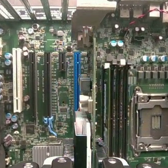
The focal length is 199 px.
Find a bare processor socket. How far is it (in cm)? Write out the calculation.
Location: (154, 121)
Opposite edges: (155, 93), (155, 150)
Size in pixels = 150 - 93 = 57 px
Real size ≈ 8.4 cm
Depth = focal length · real size / size in pixels = 199 · 8.4 / 57 = 29.3 cm
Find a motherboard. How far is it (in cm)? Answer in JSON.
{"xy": [49, 91], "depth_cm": 27.8}
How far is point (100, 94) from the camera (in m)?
0.282
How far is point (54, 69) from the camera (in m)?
0.280
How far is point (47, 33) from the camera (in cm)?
27.7
